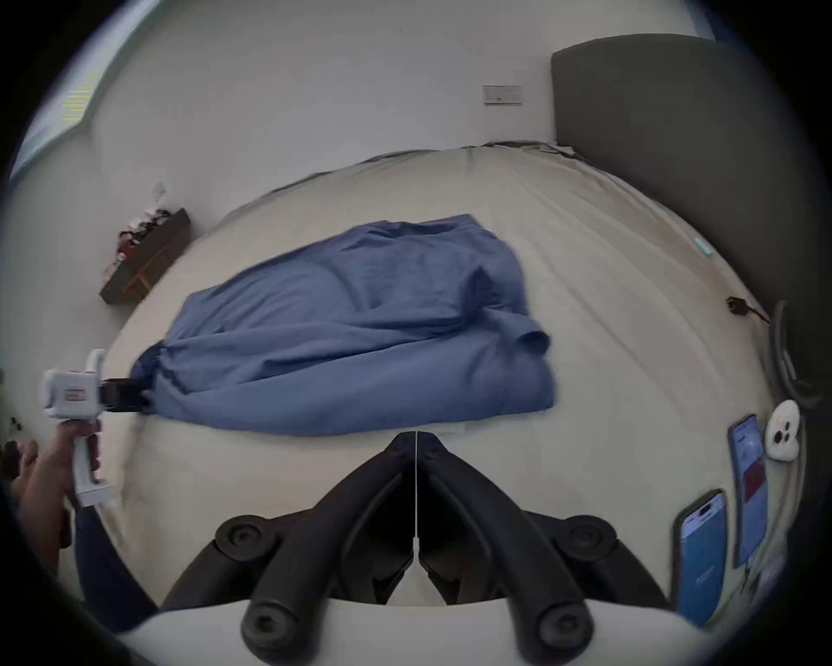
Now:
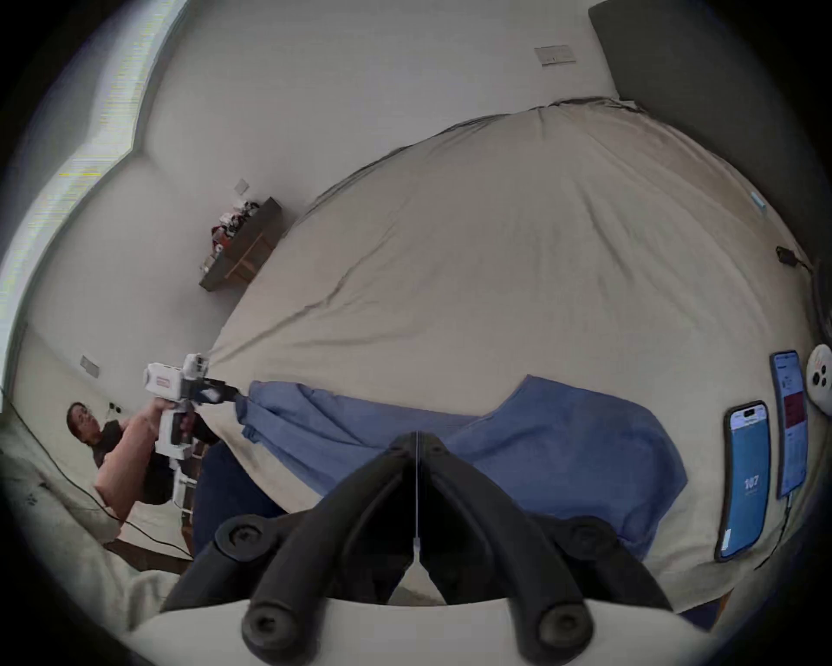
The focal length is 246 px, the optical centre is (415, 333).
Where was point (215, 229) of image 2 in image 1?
[122, 234]
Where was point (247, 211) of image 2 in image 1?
[157, 219]
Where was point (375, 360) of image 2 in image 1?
[217, 447]
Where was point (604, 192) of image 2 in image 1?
[532, 235]
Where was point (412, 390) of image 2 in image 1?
[254, 501]
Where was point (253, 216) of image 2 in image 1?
[161, 226]
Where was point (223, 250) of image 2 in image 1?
[125, 259]
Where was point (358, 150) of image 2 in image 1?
[276, 169]
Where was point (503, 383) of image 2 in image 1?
hidden
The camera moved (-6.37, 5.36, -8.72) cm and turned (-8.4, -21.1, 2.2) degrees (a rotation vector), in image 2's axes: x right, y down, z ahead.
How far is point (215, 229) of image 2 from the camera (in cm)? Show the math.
Match in image 1: (122, 234)
Lens distortion: too large to triangulate
Depth by eye ≈ 134.7 cm
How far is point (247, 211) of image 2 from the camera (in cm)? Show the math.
Match in image 1: (157, 219)
Lens distortion: too large to triangulate
Depth by eye ≈ 146.0 cm
